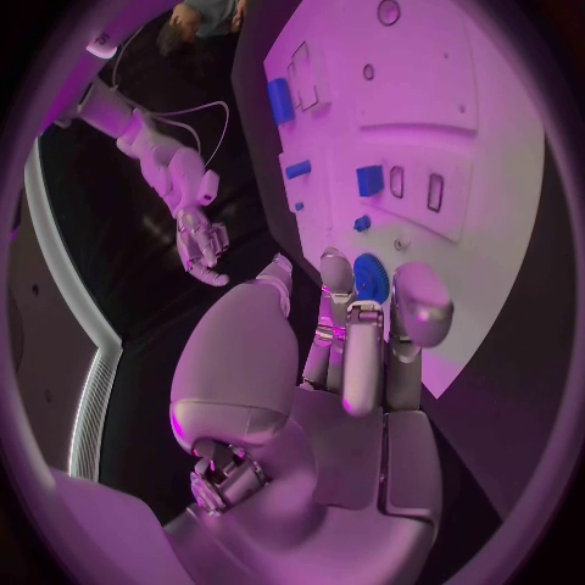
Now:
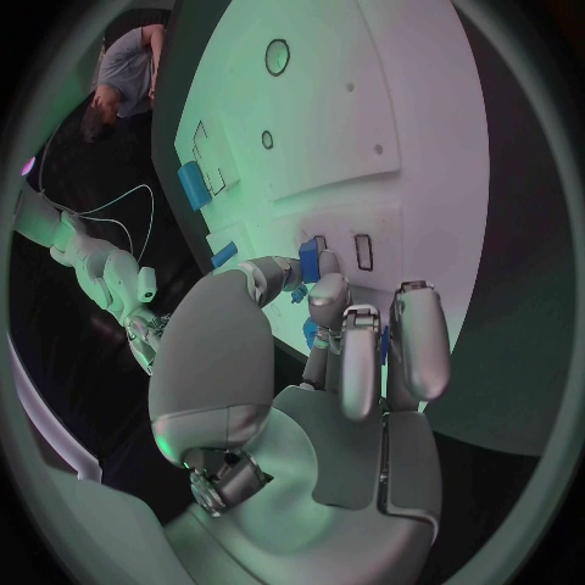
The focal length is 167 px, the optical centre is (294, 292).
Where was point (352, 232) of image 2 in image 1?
[429, 170]
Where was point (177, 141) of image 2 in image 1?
[267, 60]
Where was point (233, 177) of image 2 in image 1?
[326, 98]
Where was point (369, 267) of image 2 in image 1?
[437, 208]
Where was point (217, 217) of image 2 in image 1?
[297, 136]
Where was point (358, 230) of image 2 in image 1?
[435, 170]
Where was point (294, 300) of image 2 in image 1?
[356, 227]
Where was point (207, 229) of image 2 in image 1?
[281, 149]
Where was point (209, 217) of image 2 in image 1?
[286, 136]
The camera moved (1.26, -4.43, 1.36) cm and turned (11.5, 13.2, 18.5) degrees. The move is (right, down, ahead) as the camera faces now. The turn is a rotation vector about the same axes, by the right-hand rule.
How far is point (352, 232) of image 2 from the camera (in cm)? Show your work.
In image 1: (429, 170)
Lens distortion: too large to triangulate
Depth ≈ 10.7 cm
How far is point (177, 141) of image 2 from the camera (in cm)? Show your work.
In image 1: (267, 60)
Lens distortion: too large to triangulate
Depth ≈ 19.6 cm
